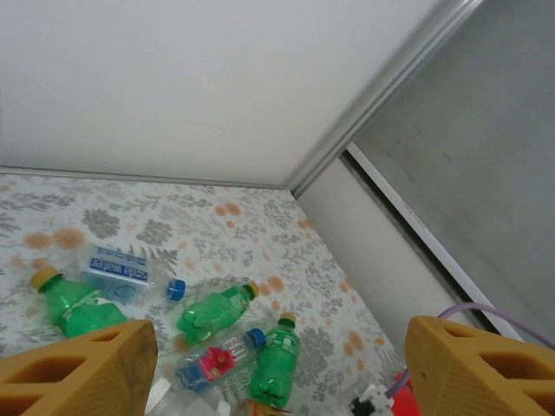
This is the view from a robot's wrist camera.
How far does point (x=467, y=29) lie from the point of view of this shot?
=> 794 millimetres.
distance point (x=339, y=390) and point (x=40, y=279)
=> 518 millimetres.
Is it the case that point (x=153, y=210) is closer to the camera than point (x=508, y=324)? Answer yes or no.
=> Yes.
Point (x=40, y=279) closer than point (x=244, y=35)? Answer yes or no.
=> Yes.
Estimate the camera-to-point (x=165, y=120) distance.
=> 658 millimetres.
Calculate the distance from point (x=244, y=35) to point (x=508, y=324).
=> 820 millimetres.
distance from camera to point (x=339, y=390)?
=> 621 millimetres.
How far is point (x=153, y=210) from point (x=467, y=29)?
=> 817 millimetres.
